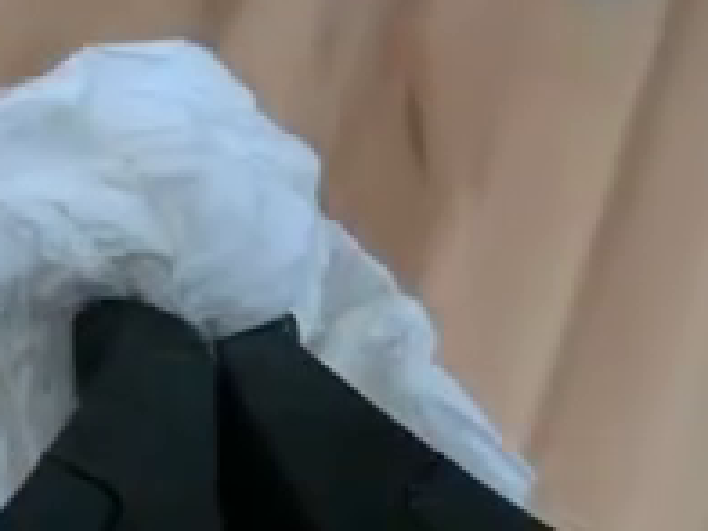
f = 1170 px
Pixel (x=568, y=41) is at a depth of 453 millimeters.
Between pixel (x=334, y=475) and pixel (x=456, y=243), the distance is 338 millimeters.
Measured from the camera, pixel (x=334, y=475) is 75 millimeters away.
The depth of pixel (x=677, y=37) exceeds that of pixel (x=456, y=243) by 66 millimeters.
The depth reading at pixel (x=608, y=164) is 447 millimeters.
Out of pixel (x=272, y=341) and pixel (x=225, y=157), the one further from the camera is pixel (x=225, y=157).
